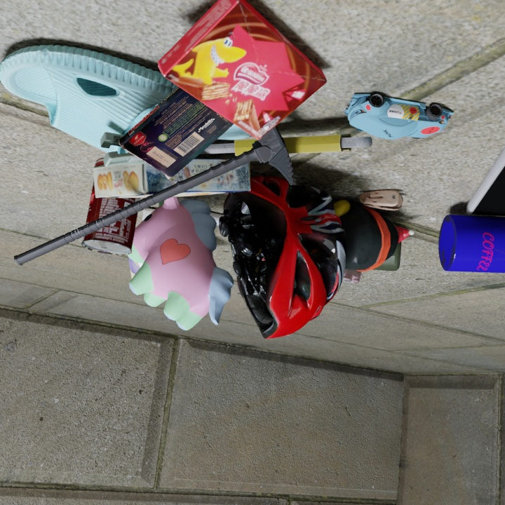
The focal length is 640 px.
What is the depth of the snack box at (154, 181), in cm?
79.3
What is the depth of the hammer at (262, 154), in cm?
70.1
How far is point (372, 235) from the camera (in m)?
0.916
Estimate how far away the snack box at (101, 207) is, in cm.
90.0
